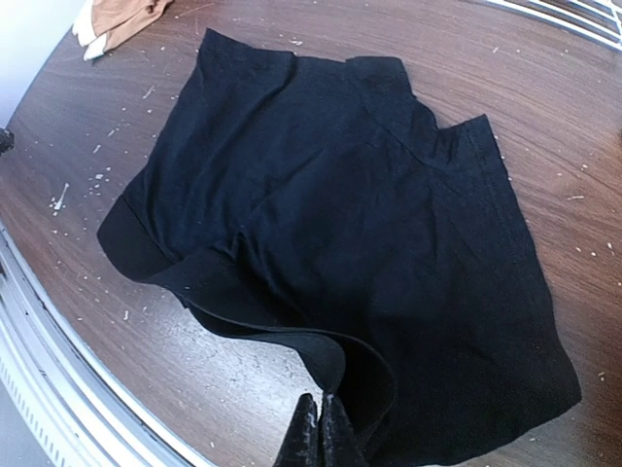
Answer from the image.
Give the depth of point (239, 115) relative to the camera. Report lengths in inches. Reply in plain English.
The camera is separated from point (239, 115) by 9.4 inches.
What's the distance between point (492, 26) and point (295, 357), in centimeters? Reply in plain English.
Straight-line distance, point (492, 26) to point (295, 357): 29.6 centimeters.
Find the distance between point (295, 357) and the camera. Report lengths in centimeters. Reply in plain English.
Point (295, 357) appears at a camera distance of 18.9 centimeters.
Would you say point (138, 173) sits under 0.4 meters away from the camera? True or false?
True.
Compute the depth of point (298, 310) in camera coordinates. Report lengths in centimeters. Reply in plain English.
In this image, the depth of point (298, 310) is roughly 19.2 centimeters.
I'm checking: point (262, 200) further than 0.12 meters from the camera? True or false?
True.
